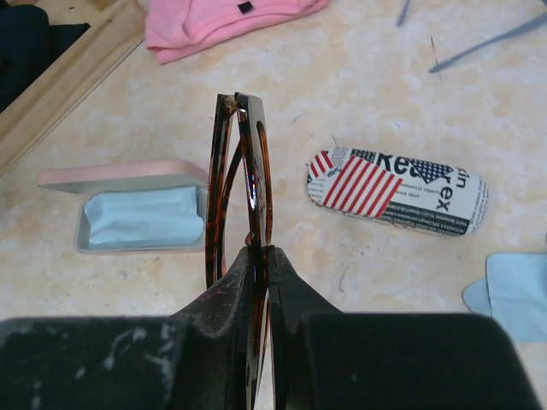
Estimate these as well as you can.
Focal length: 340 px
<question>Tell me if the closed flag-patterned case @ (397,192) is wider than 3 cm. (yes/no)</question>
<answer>Yes.</answer>
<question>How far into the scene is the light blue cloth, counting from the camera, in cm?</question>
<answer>About 37.1 cm.</answer>
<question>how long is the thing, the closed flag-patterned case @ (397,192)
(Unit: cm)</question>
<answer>About 15.9 cm.</answer>
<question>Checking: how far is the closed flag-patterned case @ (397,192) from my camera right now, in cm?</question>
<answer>About 29.5 cm.</answer>
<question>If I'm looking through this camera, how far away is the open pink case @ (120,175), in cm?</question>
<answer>About 30.2 cm.</answer>
